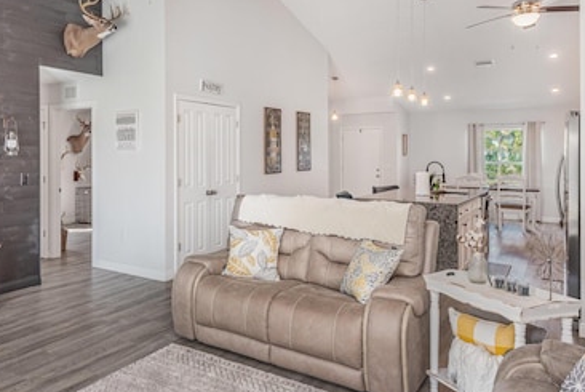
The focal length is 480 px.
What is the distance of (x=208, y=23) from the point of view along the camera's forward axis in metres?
5.64

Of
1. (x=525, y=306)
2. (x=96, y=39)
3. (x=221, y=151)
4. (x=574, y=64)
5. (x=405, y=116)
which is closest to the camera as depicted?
(x=525, y=306)

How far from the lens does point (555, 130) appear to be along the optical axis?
453 inches

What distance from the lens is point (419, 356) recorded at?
120 inches

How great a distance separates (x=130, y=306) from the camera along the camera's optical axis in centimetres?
436

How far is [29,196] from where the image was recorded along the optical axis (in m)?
4.74

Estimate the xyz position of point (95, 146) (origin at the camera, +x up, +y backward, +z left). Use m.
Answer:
(0.61, -5.57, 2.45)

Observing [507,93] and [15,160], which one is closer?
[15,160]

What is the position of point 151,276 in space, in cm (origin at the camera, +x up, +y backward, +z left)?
(-89, -527, 160)

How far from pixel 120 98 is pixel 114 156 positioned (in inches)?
27.3

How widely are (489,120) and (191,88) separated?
8.75 meters

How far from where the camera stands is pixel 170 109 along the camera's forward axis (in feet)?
16.8

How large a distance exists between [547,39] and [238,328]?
678 cm

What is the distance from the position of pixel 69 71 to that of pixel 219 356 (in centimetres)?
363

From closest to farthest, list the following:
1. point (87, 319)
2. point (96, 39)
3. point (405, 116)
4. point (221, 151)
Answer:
point (87, 319) < point (96, 39) < point (221, 151) < point (405, 116)

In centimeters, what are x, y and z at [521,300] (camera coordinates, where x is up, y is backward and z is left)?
(-49, -267, -110)

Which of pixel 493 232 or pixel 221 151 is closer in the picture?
pixel 221 151

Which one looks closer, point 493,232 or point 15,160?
point 15,160

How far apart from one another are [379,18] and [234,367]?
582cm

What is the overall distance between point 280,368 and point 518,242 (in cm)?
630

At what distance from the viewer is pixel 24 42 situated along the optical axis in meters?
4.50

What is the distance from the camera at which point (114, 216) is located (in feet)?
18.0

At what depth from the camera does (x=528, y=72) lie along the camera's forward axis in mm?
9019
